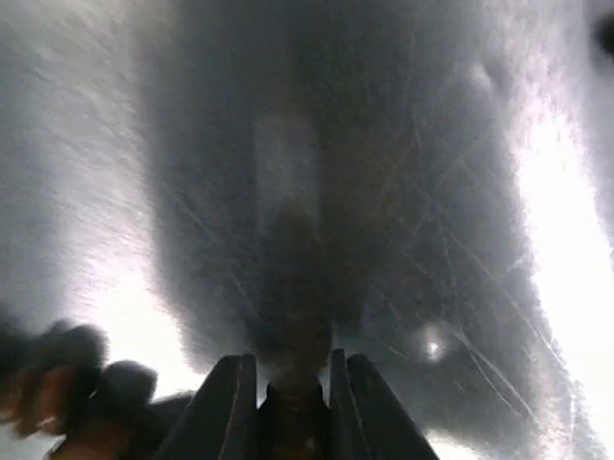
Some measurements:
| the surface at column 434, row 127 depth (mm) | 101 |
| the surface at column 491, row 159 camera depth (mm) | 102 |
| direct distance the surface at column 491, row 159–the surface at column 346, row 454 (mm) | 55 |
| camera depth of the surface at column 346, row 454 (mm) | 73 |
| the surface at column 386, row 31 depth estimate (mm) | 97 |
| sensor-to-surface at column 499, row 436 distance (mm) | 113 |
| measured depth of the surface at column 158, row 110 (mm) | 101 |
